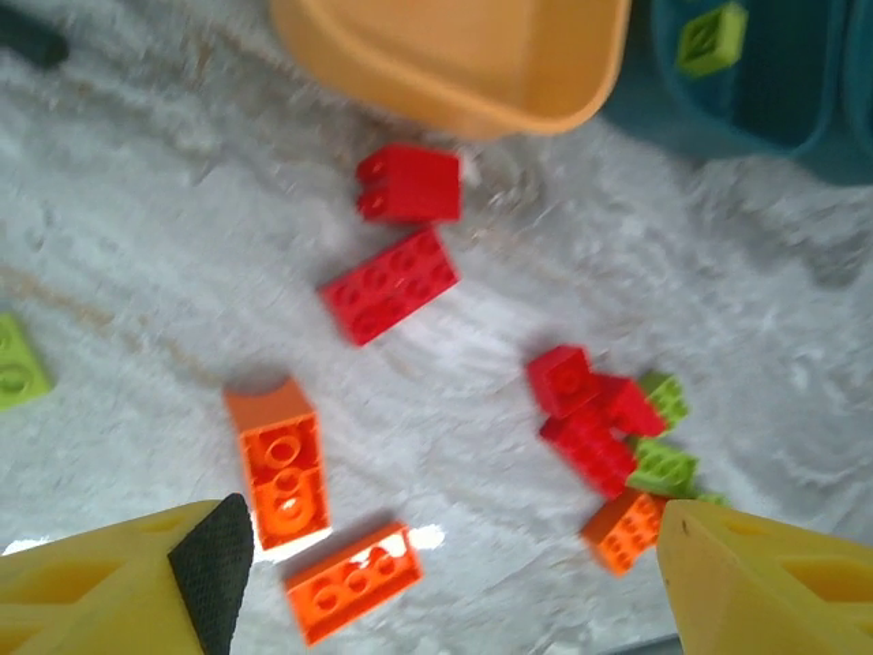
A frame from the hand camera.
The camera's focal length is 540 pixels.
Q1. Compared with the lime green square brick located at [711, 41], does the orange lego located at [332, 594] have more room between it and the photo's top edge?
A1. yes

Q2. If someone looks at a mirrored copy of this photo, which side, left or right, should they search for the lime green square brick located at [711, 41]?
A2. left

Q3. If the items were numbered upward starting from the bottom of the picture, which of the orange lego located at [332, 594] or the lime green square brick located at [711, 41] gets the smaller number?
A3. the orange lego

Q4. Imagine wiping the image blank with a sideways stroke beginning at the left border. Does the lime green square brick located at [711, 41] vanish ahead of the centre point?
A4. no

